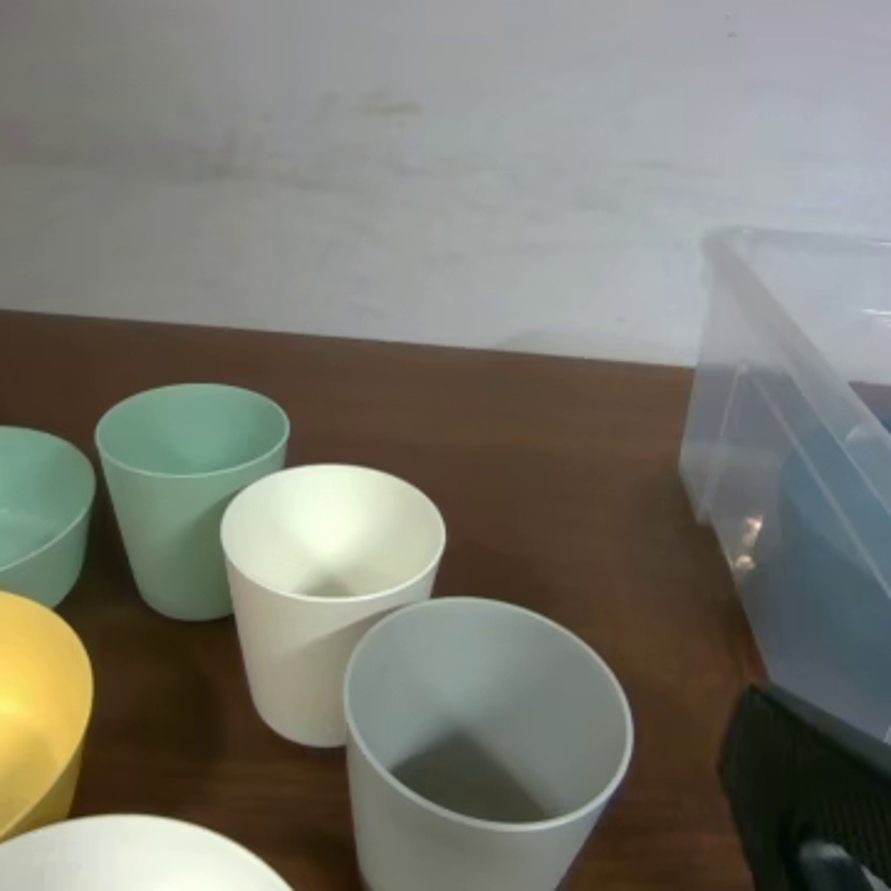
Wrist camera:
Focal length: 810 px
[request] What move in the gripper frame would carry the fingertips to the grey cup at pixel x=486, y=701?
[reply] right by 4.5 centimetres / down by 11.6 centimetres / forward by 12.7 centimetres
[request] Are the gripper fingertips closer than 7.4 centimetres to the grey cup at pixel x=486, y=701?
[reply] no
